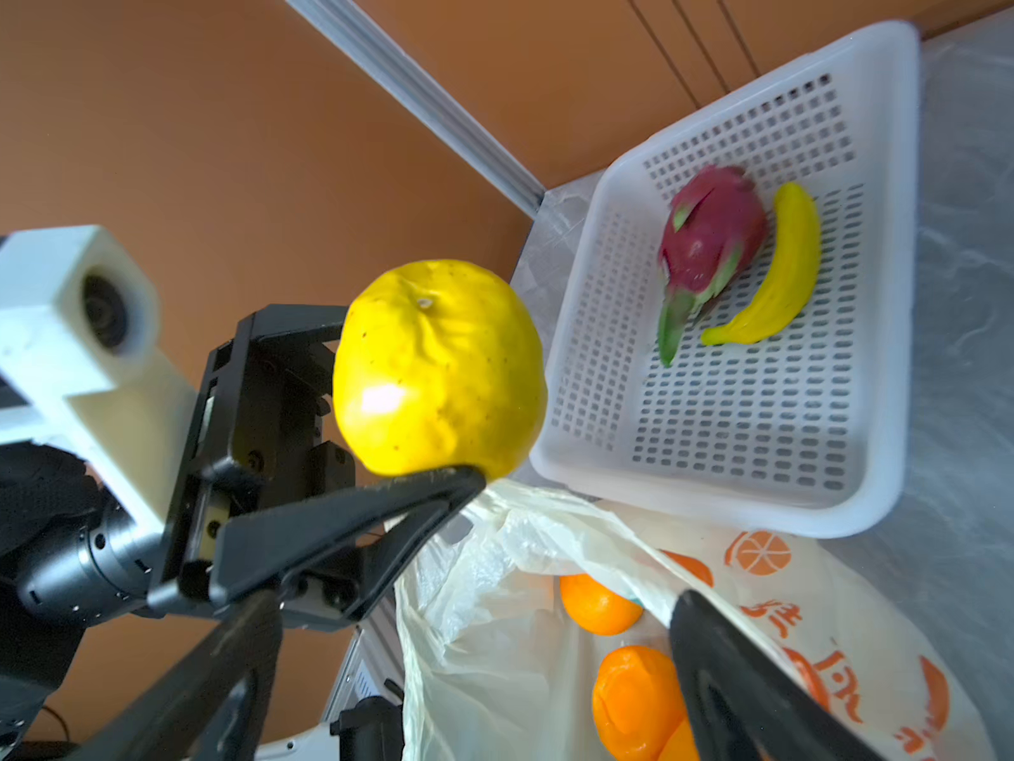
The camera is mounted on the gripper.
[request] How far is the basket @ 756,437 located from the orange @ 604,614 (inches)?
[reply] As the crow flies, the basket @ 756,437 to the orange @ 604,614 is 7.4 in.
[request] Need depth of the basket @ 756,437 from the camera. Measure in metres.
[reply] The camera sees the basket @ 756,437 at a depth of 0.353 m.
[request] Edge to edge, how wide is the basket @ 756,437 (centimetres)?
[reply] The estimated width of the basket @ 756,437 is 26.9 cm.
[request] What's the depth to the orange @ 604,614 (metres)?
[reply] Along the camera's viewing axis, the orange @ 604,614 is 0.357 m out.
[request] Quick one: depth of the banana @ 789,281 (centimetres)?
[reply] From the viewpoint of this photo, the banana @ 789,281 is 35.0 cm away.
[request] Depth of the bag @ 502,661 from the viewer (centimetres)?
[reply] The depth of the bag @ 502,661 is 35.9 cm.
